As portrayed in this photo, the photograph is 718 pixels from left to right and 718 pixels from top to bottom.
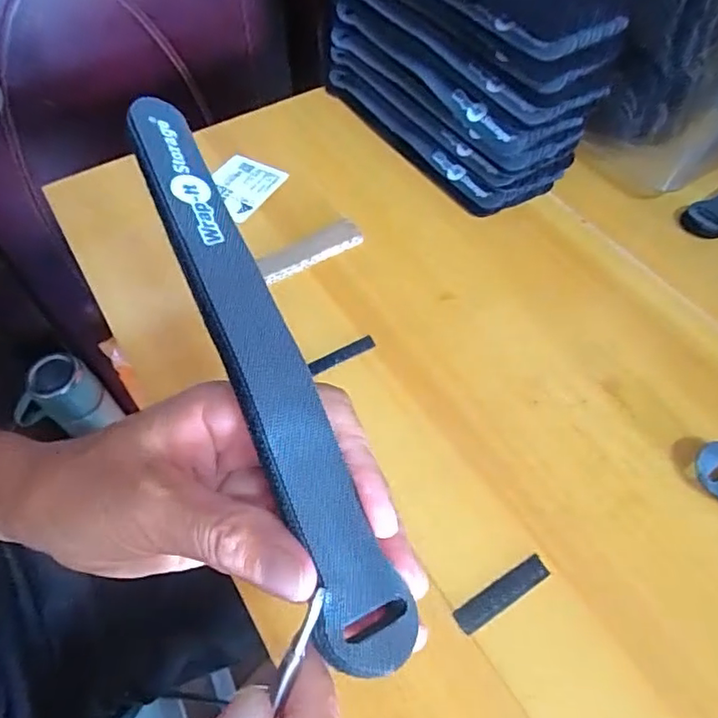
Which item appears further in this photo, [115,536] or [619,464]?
[619,464]

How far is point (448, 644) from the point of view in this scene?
232mm

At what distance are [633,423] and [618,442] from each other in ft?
0.05

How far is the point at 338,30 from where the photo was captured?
42.6cm

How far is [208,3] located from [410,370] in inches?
15.86

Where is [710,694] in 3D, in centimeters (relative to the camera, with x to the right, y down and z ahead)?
(13.9, 13.2, 22.0)

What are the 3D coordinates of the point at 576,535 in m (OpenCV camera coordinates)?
(0.100, 0.081, 0.257)

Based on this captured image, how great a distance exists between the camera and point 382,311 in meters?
0.33

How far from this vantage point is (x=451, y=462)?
28.2 cm

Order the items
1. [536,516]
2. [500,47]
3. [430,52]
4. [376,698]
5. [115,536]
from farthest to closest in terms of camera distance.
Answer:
[430,52] → [500,47] → [536,516] → [376,698] → [115,536]

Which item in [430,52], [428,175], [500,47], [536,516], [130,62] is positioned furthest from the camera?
[130,62]

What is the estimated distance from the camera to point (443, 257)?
1.177 feet

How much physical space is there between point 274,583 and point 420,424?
0.16 metres

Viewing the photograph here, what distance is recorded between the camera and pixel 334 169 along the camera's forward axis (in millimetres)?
424

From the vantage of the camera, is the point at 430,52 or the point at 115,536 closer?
the point at 115,536

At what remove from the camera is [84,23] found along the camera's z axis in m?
0.45

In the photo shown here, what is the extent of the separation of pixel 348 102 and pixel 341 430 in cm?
36.4

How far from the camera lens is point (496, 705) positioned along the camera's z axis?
0.22m

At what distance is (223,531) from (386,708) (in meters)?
0.12

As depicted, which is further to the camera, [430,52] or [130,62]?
[130,62]

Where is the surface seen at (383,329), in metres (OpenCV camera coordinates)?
(0.014, -0.017, 0.325)

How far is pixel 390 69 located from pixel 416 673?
1.250 ft

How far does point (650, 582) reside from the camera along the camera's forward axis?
9.56 inches
